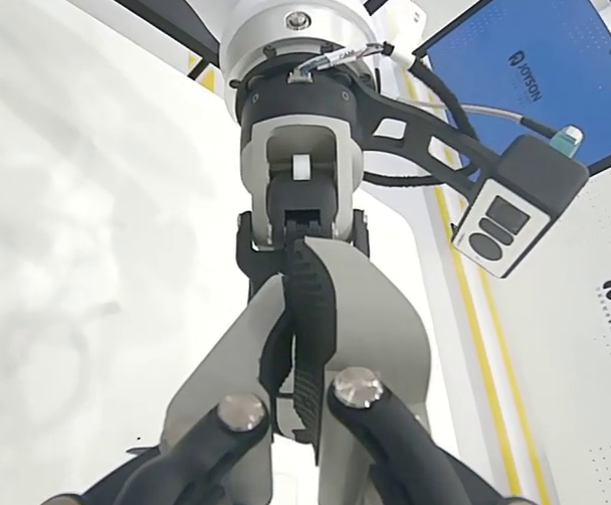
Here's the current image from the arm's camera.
Input: What's the camera depth reading for the point at <48, 240>, in m? A rough figure will do. Leave out the unit.
Output: 0.3
Input: What's the z-distance of the point at <573, 422> from the camera, in m? A rough figure will do. Leave out the unit.
Output: 1.2
Input: Find the distance between the point at <579, 4> and the camera. In m, please. A rough figure will do. Leave out the unit.
Output: 1.5
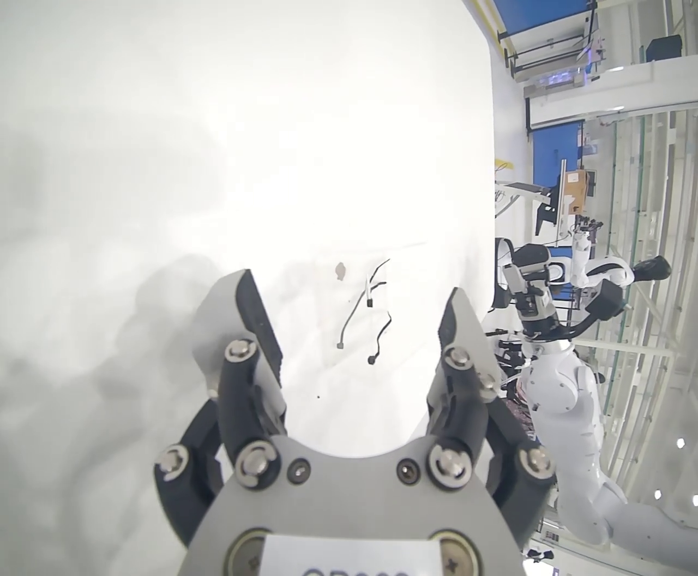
Input: What's the camera depth reading for the point at <616, 141>, in m? A rough figure will do. Leave out the unit.
Output: 4.3
Input: What's the z-distance of the point at <561, 365> from the camera, in m? A rough figure will do. Leave out the unit.
Output: 0.4
Input: Find the distance between the point at <444, 228> and the camera. In m, please. A rough figure will do. Leave out the unit.
Output: 0.4
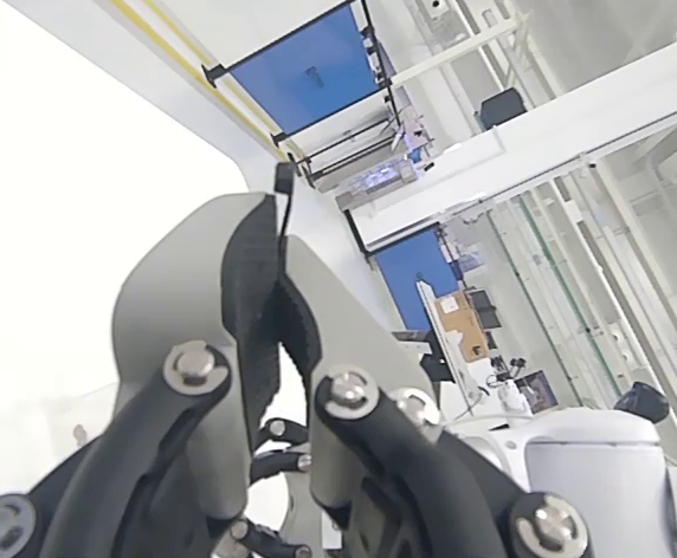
Input: What's the camera depth reading for the point at <220, 122>, in m? A rough figure will do. Leave out the unit.
Output: 3.7
Input: What's the z-distance of the point at <492, 108> from the camera, in m? A rough figure will do. Leave out the unit.
Output: 5.8
Input: Find the distance between the point at <478, 362> and the camera. In m, please. A rough figure will do. Leave out the unit.
Output: 2.9
